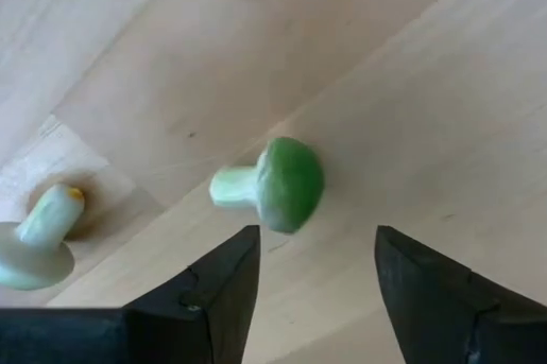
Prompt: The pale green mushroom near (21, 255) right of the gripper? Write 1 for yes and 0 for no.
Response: 0

